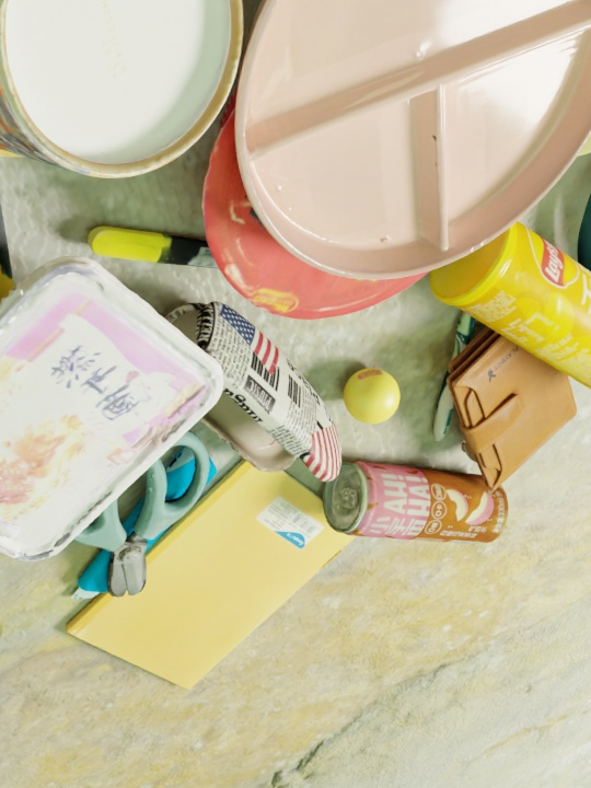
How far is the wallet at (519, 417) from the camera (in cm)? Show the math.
Opposite edges: (469, 456), (559, 371)
Real size across the line of sight ≈ 9.5 cm
Size in pixels = √((559 − 469)² + (456 − 371)²) = 124 px
Focal length ≈ 1000 px
Distance = focal length × real size ÷ size in pixels = 1000 × 9.5 ÷ 124 = 76.6 cm
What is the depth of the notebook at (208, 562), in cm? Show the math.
Opposite edges: (120, 659), (306, 487)
Real size across the line of sight ≈ 20.0 cm
Size in pixels = √((306 − 120)² + (659 − 487)²) = 253 px
Distance = focal length × real size ÷ size in pixels = 1000 × 20.0 ÷ 253 = 79.1 cm
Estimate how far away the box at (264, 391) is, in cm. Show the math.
Opposite edges: (174, 308), (328, 481)
Real size across the line of sight ≈ 15.2 cm
Size in pixels = √((328 − 174)² + (481 − 308)²) = 232 px
Distance = focal length × real size ÷ size in pixels = 1000 × 15.2 ÷ 232 = 65.5 cm
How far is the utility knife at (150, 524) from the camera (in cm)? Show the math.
Opposite edges: (73, 598), (214, 465)
Real size across the line of sight ≈ 14.1 cm
Size in pixels = √((214 − 73)² + (598 − 465)²) = 194 px
Distance = focal length × real size ÷ size in pixels = 1000 × 14.1 ÷ 194 = 72.7 cm
